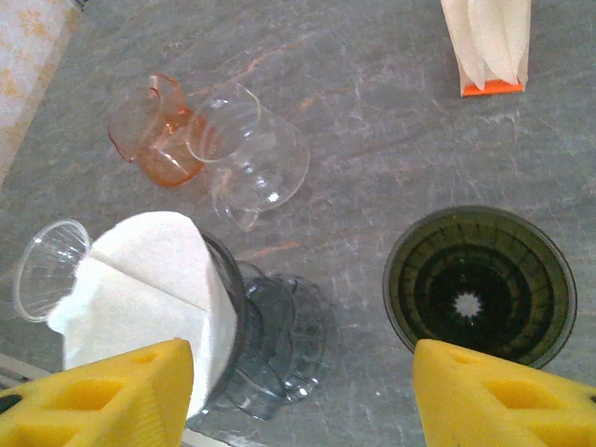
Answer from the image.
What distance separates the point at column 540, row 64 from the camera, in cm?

Approximately 33.3 cm.

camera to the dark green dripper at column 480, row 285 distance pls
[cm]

Looks like 28.0 cm.

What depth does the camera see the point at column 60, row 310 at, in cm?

It's 18.5 cm away.

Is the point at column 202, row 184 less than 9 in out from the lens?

No

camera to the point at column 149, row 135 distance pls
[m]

Somewhere near 0.398 m.

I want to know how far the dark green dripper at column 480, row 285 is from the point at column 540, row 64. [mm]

Estimated: 218 mm.

